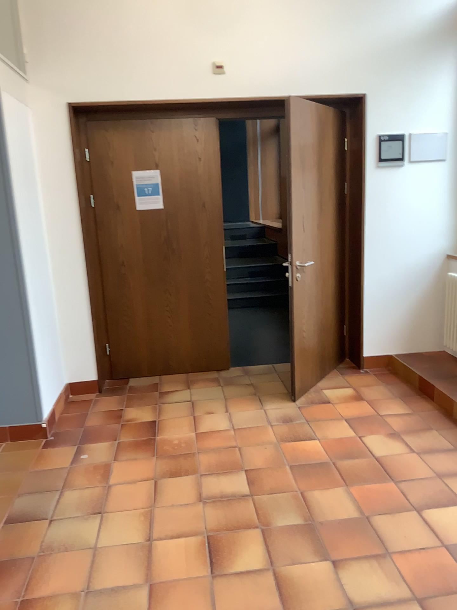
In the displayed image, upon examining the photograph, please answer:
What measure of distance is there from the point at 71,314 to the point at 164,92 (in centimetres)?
179

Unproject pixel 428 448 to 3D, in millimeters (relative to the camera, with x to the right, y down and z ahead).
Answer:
(1171, 871, 2939)

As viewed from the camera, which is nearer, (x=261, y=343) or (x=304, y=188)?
(x=304, y=188)

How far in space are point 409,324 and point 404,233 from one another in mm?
767

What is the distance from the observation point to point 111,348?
427 centimetres

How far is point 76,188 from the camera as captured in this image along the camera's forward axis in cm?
371

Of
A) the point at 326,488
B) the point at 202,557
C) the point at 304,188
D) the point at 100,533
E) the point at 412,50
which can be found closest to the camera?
the point at 202,557

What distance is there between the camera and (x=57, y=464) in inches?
115

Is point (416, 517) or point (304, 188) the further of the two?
point (304, 188)

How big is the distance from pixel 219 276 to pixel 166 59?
1.70 metres

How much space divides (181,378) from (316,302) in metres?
1.30

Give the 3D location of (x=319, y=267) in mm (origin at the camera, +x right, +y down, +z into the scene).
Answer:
(735, -252, 4055)

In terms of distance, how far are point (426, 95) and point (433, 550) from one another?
3257 mm

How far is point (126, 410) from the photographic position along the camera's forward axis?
3.68 m

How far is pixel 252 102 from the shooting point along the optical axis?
379 centimetres

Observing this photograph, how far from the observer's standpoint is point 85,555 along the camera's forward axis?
2.19m

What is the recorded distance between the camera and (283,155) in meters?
3.49

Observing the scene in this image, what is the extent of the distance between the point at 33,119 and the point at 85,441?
7.46 ft

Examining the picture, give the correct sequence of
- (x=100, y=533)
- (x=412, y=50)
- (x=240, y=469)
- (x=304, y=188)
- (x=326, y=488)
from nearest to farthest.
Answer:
(x=100, y=533) < (x=326, y=488) < (x=240, y=469) < (x=304, y=188) < (x=412, y=50)

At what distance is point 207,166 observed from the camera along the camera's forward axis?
159 inches

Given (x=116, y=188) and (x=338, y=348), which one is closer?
(x=116, y=188)

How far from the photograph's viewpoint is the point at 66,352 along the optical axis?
3906 mm

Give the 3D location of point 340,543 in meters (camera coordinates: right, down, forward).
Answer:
(0.49, 1.06, 2.19)
